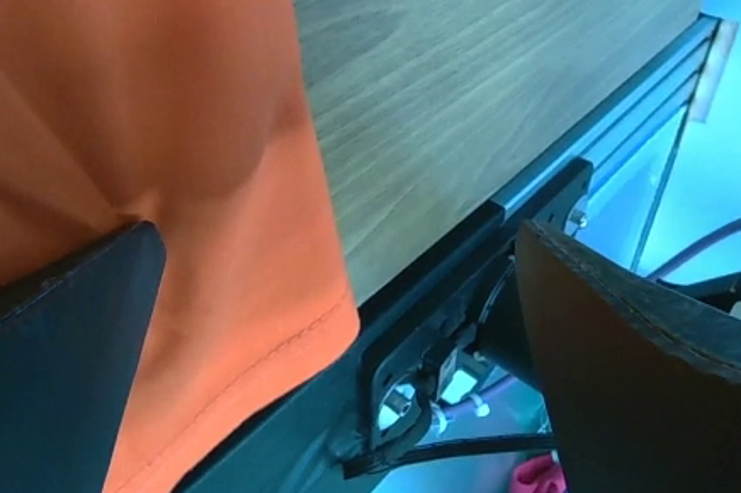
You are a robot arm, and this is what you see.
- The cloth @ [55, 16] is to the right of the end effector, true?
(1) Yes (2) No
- 2
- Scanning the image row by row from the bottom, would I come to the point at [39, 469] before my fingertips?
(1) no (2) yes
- 2
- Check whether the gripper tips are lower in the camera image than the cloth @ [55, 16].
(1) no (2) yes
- 2
